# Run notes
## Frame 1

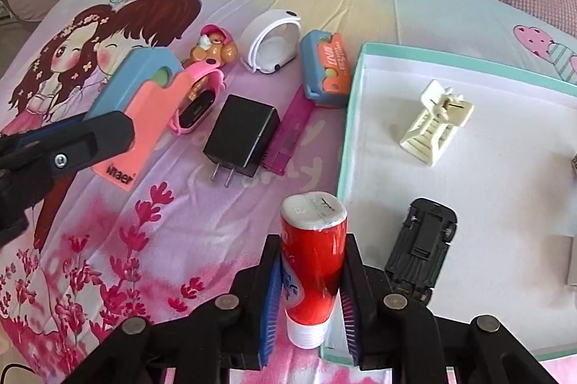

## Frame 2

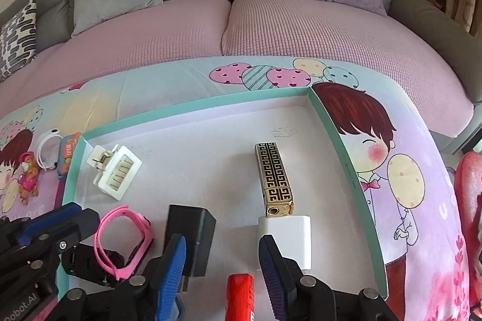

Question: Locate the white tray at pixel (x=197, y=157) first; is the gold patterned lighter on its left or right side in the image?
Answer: Right

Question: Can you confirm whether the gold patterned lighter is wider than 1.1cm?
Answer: Yes

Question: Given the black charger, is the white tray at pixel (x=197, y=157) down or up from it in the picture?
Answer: Up

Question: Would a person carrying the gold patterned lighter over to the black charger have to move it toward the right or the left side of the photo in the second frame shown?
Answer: Left

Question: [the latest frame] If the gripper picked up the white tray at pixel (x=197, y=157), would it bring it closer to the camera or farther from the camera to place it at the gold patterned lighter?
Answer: Closer

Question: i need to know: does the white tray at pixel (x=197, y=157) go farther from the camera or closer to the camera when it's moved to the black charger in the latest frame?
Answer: Closer

